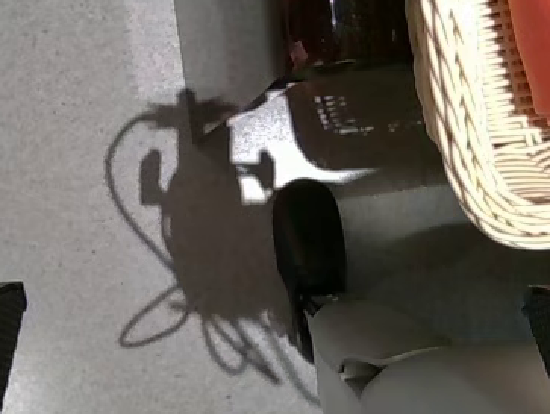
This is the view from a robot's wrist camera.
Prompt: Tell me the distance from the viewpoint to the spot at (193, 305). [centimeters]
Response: 61.6 centimeters.

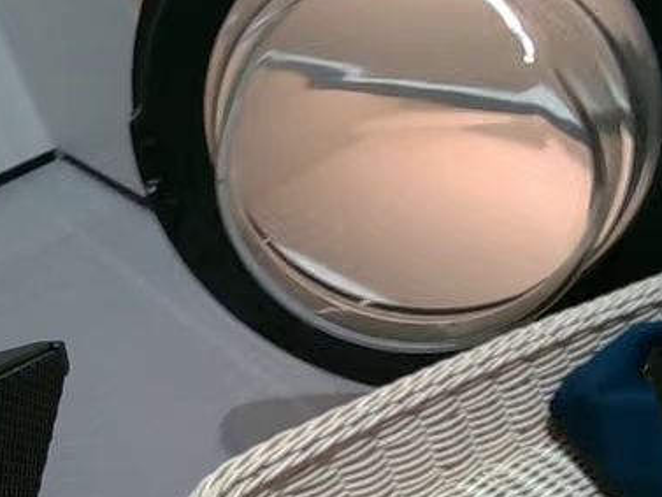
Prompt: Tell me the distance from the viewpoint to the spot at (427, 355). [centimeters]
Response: 47.9 centimeters.

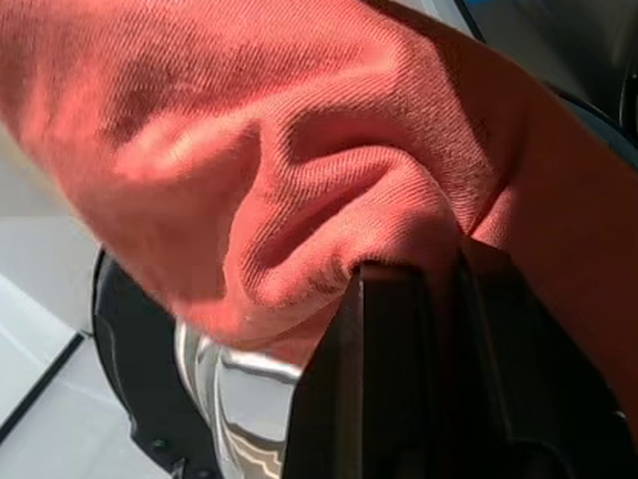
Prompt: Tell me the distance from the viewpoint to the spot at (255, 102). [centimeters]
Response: 10.4 centimeters.

